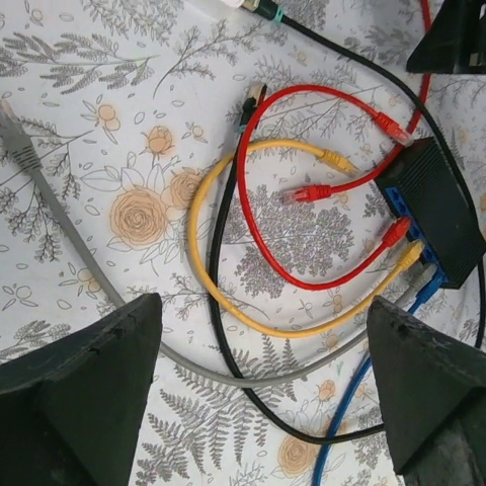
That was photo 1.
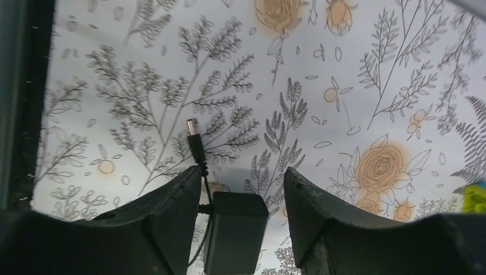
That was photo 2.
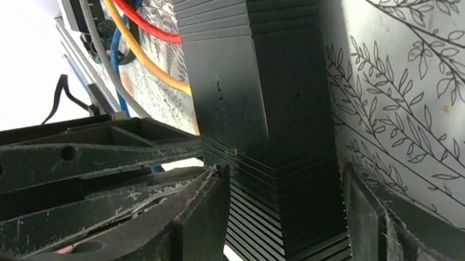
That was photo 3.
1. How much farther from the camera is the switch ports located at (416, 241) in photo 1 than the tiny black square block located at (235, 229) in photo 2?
26.6cm
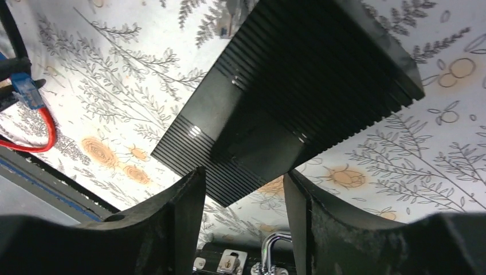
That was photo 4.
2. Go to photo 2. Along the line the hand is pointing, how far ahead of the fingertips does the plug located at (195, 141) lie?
1.6cm
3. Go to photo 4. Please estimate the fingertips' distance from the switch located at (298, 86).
6.8cm
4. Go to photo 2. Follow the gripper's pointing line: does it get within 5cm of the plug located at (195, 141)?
yes
